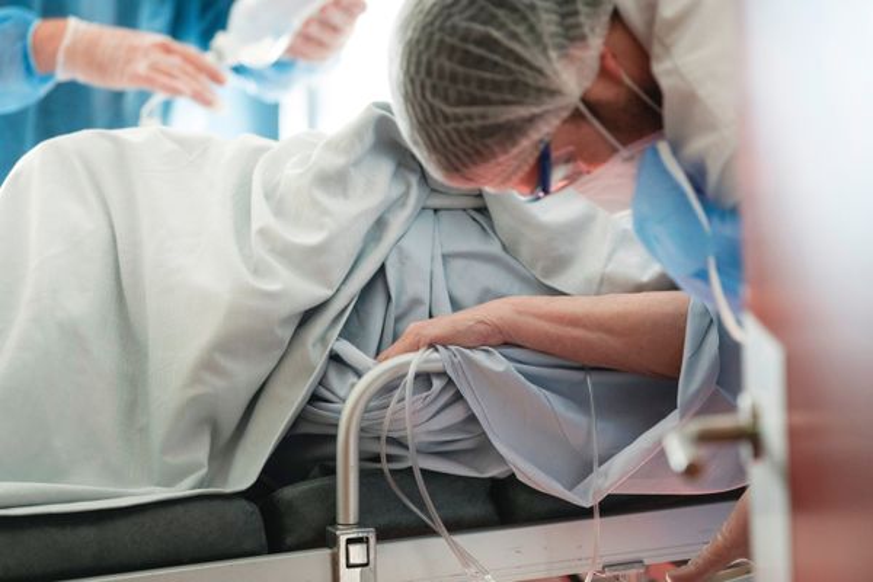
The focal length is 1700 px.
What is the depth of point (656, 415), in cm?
157.8
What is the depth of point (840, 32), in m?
0.894
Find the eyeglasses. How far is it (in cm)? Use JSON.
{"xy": [555, 172], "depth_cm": 129.6}
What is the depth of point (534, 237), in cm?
163.3
